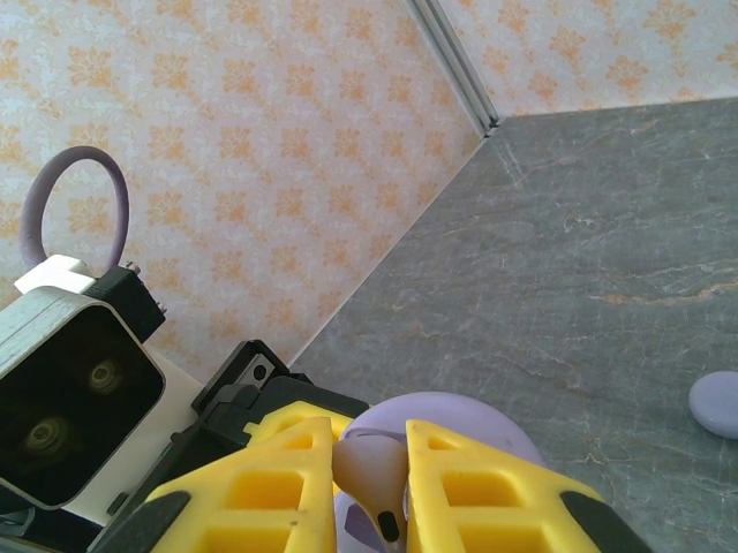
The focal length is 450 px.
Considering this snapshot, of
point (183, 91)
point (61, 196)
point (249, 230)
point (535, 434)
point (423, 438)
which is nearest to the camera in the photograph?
point (423, 438)

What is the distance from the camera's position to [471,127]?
896 millimetres

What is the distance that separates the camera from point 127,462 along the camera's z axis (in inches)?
5.53

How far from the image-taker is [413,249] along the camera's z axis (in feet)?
2.369

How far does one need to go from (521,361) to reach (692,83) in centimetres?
43.8

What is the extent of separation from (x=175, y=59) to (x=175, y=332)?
1.285 feet

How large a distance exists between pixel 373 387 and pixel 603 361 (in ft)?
0.888

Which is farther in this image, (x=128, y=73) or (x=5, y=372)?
(x=128, y=73)

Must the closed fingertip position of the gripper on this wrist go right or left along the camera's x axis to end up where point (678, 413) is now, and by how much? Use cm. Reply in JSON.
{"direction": "right", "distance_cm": 23.7}

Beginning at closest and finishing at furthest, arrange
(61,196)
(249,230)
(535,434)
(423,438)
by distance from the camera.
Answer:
(423,438) < (535,434) < (61,196) < (249,230)

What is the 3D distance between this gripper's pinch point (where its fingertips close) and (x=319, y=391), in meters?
0.053

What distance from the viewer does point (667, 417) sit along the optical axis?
0.349 meters

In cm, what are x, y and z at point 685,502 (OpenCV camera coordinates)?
(21.6, 15.9, 30.9)

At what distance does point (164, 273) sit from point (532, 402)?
530 mm

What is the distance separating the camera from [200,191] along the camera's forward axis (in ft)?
2.174

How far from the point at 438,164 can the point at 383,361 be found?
449 mm

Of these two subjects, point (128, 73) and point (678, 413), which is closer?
point (678, 413)

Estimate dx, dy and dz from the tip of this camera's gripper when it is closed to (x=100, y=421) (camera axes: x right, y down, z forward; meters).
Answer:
(-0.073, 0.004, 0.025)

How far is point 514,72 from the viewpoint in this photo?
0.769 meters

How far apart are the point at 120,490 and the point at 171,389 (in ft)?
0.107

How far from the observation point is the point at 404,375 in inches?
21.67

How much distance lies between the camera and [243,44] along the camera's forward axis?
64.8 cm

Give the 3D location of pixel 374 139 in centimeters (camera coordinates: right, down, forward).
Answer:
(0.1, -23.4, 79.3)

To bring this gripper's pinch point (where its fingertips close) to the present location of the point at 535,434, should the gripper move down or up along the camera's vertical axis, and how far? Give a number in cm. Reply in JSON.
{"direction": "down", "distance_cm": 11.1}

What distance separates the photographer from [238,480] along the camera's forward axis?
68 mm

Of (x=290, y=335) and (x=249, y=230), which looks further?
(x=290, y=335)

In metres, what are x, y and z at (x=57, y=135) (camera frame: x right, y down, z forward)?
(-0.397, -0.172, 0.560)
